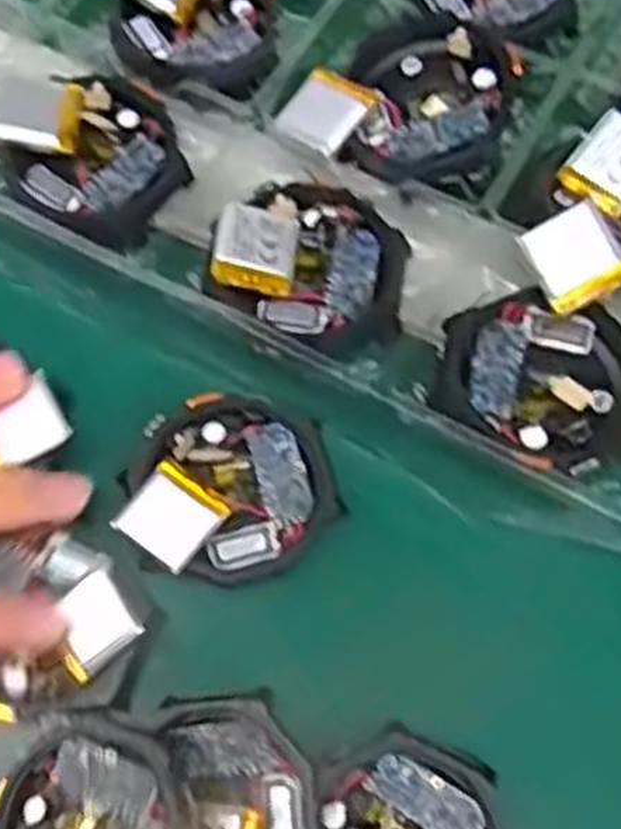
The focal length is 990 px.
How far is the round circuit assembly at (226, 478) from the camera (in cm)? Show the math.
Edge pixels: (117, 513), (341, 513)
Real size ≈ 5.8 cm
Apparent size = 341 - 117 = 224 px
Depth = focal length × real size / apparent size = 990 × 5.8 / 224 = 25.6 cm
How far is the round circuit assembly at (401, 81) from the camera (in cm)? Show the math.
Edge pixels: (277, 116), (510, 116)
Real size ≈ 6.6 cm
Apparent size = 510 - 277 = 233 px
Depth = focal length × real size / apparent size = 990 × 6.6 / 233 = 28.0 cm
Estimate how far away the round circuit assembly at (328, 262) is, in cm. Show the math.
Edge pixels: (203, 271), (406, 271)
Real size ≈ 5.4 cm
Apparent size = 406 - 203 = 203 px
Depth = focal length × real size / apparent size = 990 × 5.4 / 203 = 26.3 cm
